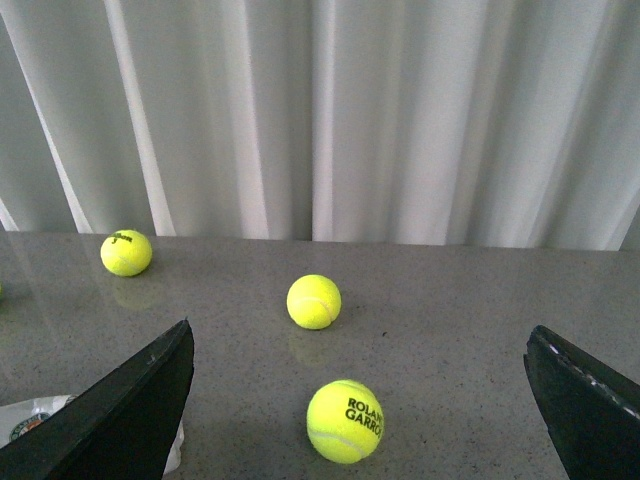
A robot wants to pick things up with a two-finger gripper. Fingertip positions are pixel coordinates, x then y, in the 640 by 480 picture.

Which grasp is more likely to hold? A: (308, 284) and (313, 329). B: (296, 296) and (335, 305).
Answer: A

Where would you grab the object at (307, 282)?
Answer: [[282, 302], [346, 303]]

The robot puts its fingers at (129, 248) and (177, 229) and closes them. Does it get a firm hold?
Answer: No

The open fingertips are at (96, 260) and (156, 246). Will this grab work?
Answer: Yes

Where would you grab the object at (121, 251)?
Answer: [[97, 261], [155, 248]]

